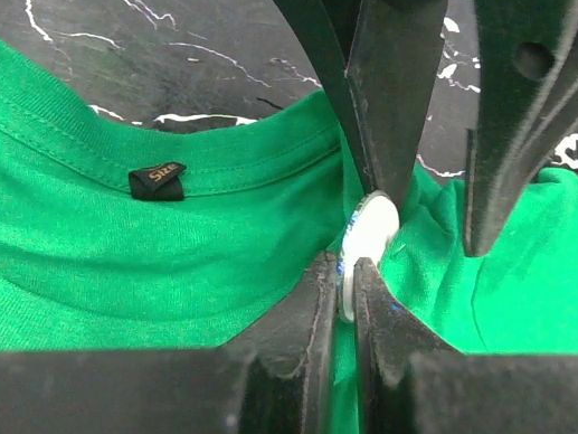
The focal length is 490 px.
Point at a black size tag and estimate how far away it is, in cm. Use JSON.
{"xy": [154, 185], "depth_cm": 16.0}
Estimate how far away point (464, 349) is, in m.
0.203
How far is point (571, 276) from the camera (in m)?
0.256
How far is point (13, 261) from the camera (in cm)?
13.3
